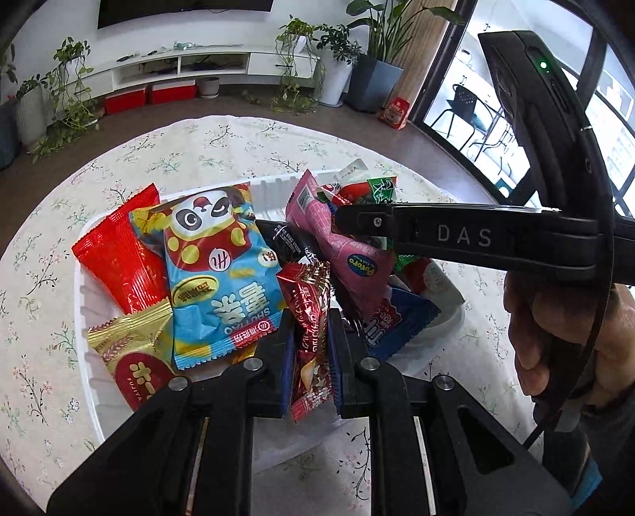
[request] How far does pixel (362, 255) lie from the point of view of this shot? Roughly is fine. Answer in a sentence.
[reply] That's 131mm.
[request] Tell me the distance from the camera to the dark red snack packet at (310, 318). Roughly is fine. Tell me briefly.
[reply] Looks like 102mm.
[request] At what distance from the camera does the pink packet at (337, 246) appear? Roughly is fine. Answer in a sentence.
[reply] It's roughly 138mm from the lens.
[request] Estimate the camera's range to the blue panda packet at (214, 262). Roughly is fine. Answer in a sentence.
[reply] It's roughly 120mm from the lens.
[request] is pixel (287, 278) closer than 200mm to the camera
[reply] Yes.
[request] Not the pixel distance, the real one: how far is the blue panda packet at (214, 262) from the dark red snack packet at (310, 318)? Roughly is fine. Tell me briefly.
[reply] 57mm or so.
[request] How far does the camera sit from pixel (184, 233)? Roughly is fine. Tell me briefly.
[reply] Estimated at 121mm.
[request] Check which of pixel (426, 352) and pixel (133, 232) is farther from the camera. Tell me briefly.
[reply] Looks like pixel (426, 352).
